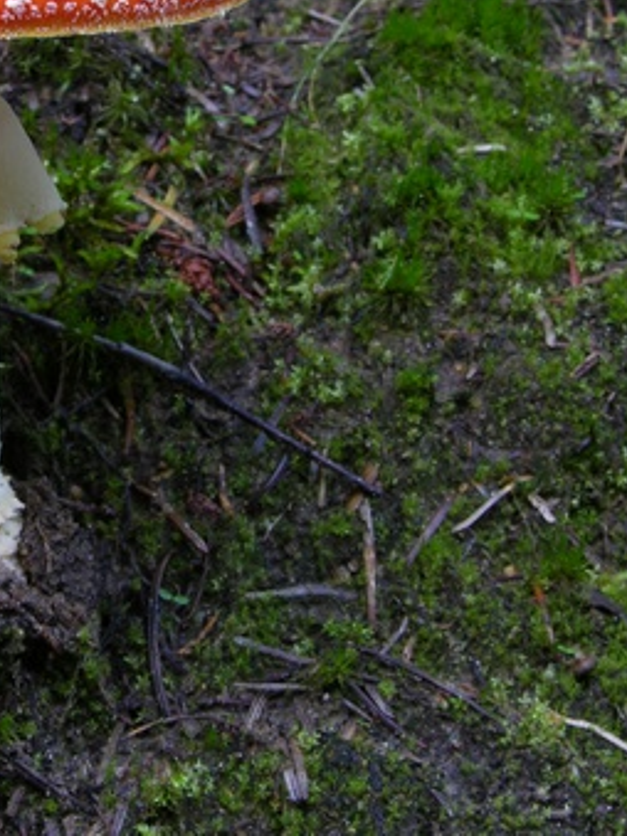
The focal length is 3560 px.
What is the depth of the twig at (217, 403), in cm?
76.8
